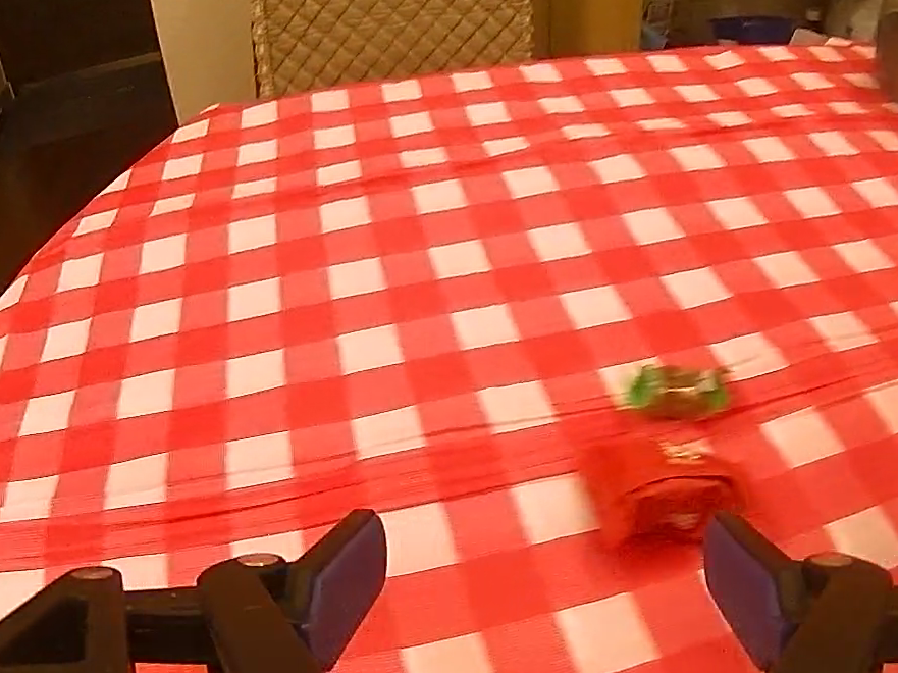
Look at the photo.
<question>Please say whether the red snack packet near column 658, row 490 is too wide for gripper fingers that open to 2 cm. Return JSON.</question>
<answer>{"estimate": true}</answer>
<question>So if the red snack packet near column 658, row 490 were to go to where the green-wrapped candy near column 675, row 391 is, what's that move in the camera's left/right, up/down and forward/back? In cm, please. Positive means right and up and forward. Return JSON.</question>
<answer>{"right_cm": 1.4, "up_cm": 3.1, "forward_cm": 5.1}</answer>
